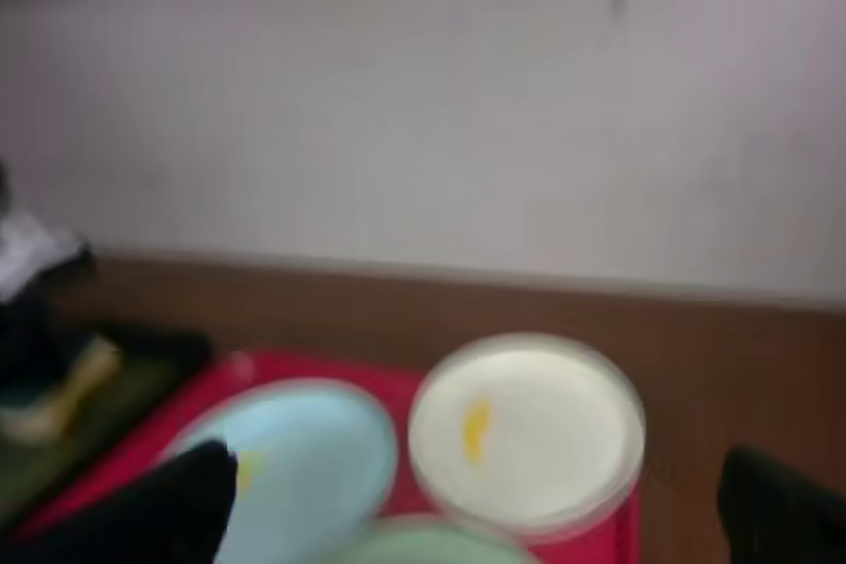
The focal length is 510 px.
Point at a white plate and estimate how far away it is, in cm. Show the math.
Pixel: (528, 417)
Opposite edges: (420, 393), (636, 472)
Size in the image = √((636 − 420)² + (472 − 393)²) = 230 px
Actual size ≈ 18.5 cm
Distance from the camera = focal length × actual size ÷ size in the image = 510 × 18.5 ÷ 230 = 41.0 cm
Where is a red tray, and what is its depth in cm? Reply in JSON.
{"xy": [238, 368], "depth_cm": 51.6}
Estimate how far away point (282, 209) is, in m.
0.734
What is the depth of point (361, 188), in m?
0.692
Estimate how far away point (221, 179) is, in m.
0.734
